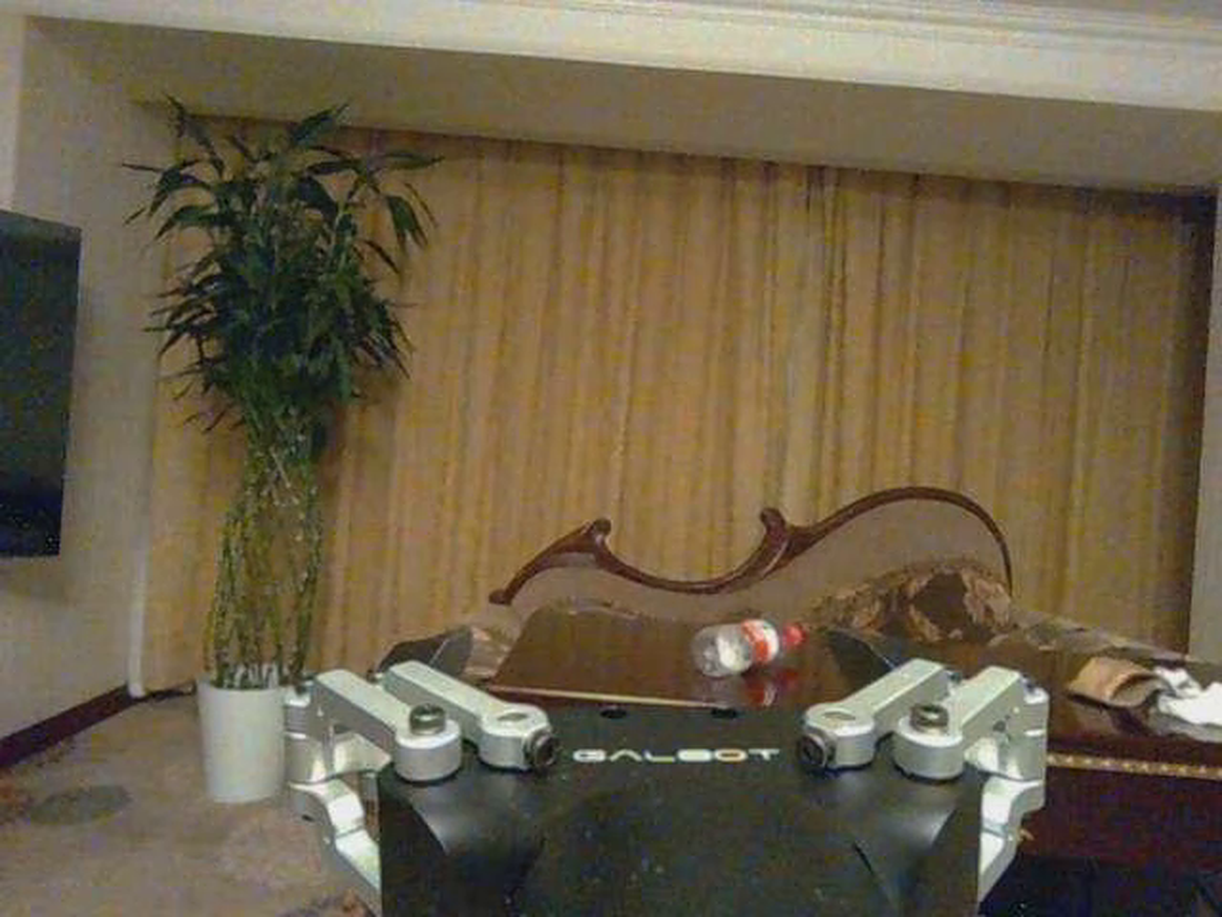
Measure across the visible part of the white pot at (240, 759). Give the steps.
Actual size ≈ 33.9 cm
Edge pixels: (240, 690), (240, 801)
Size in the image = 801 − 690 = 111 px
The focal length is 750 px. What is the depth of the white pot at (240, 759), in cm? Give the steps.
Depth = focal length × actual size ÷ size in the image = 750 × 33.9 ÷ 111 = 229.1 cm
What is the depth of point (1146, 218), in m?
3.040
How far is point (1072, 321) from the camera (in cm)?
302.1
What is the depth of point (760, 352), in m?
2.980
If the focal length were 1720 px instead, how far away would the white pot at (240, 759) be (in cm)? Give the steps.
Depth = focal length × actual size ÷ size in the image = 1720 × 33.9 ÷ 111 = 525.3 cm
